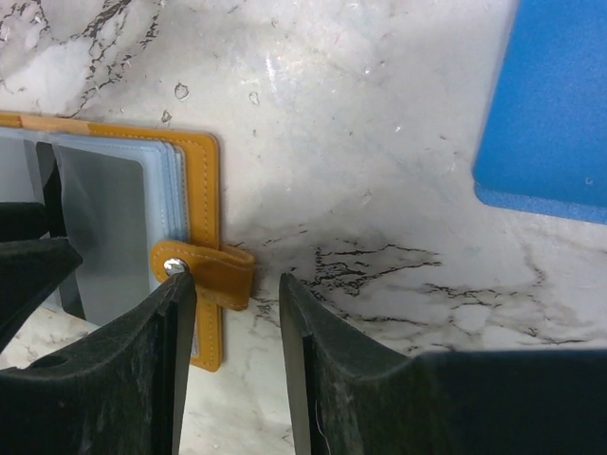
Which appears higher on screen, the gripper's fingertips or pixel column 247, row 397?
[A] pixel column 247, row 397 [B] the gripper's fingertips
B

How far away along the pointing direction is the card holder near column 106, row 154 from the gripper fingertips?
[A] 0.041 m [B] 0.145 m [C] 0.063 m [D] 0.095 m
A

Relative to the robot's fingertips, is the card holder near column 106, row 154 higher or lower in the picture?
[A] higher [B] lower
A

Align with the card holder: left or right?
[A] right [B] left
B

